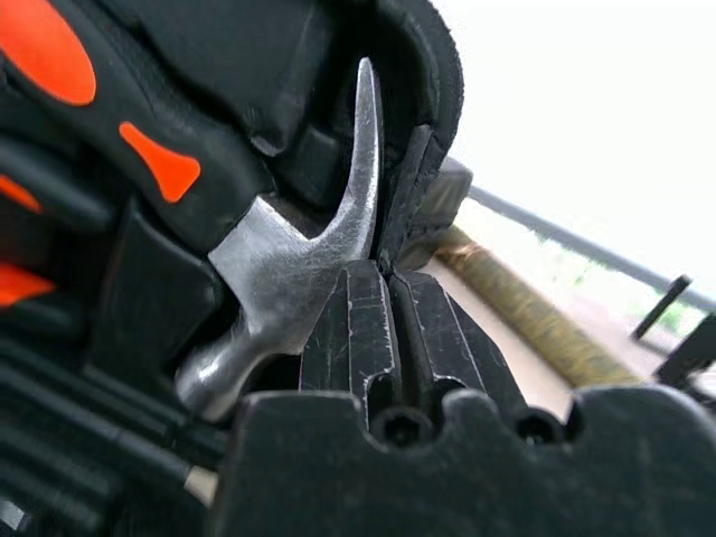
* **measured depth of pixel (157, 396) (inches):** 5.7
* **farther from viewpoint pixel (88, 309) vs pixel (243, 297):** pixel (88, 309)
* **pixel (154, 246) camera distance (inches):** 5.0
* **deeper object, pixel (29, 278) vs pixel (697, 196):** pixel (697, 196)
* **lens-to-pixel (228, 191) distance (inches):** 4.7
